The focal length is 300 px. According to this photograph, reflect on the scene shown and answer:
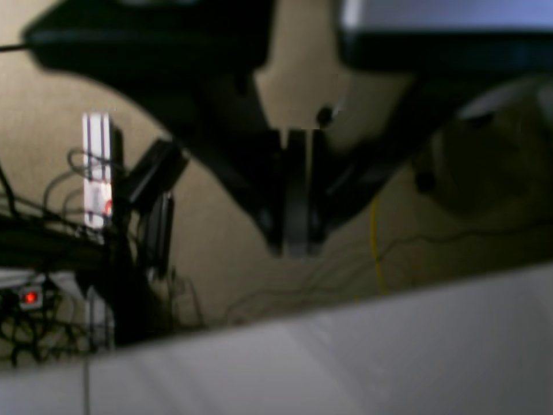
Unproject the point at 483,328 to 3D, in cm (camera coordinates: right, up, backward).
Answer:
(13.9, -8.2, -19.9)

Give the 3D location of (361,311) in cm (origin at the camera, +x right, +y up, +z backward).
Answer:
(5.3, -6.7, -18.6)

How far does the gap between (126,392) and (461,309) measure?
0.665ft

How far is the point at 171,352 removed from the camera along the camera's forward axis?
164 millimetres

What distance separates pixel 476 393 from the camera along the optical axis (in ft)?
0.612

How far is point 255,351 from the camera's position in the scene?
0.169 meters

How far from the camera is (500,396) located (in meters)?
0.189

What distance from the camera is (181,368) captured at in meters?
0.163

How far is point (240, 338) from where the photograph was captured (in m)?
0.169

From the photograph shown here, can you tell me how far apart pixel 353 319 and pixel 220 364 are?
0.263ft

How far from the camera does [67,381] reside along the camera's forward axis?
151 mm

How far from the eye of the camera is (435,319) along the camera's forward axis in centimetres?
19.4

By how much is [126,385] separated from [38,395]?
0.036 metres

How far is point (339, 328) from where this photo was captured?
0.180 meters

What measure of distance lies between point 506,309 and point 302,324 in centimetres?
14.9

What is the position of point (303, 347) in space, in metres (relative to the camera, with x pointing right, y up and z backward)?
(0.015, -0.082, -0.174)

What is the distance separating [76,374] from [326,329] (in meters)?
0.125
